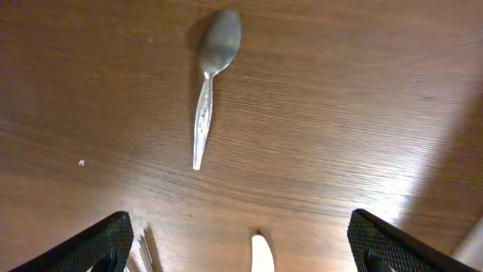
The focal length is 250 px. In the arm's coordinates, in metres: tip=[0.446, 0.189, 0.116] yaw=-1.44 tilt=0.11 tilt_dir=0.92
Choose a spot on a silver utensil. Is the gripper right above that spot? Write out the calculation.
Silver utensil: pixel (220, 44)
Going straight down, the gripper lands at: (252, 124)
Gap right in the image: about -0.023 m
Gap up in the image: about 0.063 m
Image right, in the arm's axes = (cos(yaw), sin(yaw)) = (cos(-1.44), sin(-1.44)) = (0.130, -0.991)
Image up, in the arm's axes = (-sin(yaw), cos(yaw)) = (0.991, 0.130)
Move = gap right * image right + gap up * image up = -0.023 * (0.130, -0.991) + 0.063 * (0.991, 0.130) = (0.059, 0.031) m
New position = tip + move = (0.446, 0.189) + (0.059, 0.031) = (0.505, 0.220) m
Length of the move = sqrt(0.059^2 + 0.031^2) = 0.067 m
Lined up (within 0.02 m)? 0.067 >= 0.02, so no
